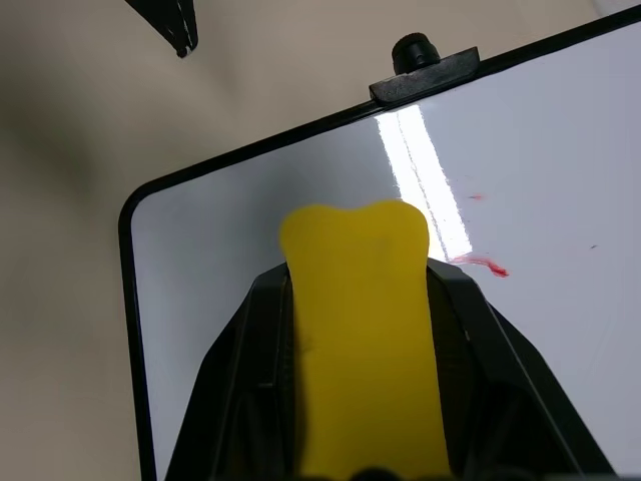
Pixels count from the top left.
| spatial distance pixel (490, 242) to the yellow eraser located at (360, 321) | 5.0 cm |
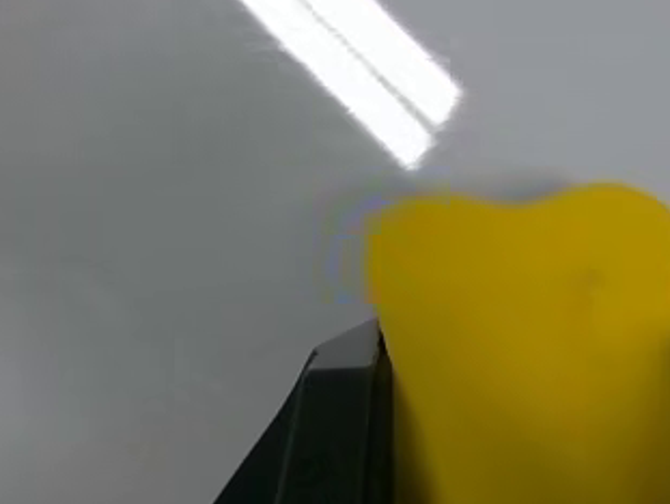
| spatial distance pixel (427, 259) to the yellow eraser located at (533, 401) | 1.8 cm |
